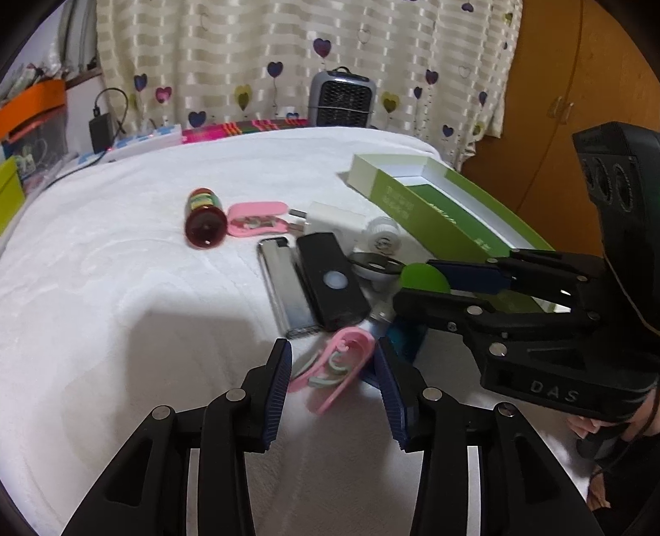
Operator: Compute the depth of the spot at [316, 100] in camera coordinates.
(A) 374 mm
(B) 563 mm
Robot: A
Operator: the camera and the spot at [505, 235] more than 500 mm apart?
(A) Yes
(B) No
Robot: B
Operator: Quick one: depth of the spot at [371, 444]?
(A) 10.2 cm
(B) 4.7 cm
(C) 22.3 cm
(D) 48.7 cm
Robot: A
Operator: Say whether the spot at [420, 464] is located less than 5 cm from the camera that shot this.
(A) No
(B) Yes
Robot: A
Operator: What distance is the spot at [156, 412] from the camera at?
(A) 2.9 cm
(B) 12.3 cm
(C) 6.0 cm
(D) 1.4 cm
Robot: C
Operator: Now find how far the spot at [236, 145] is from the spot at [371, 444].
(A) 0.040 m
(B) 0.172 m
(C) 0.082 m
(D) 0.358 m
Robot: D
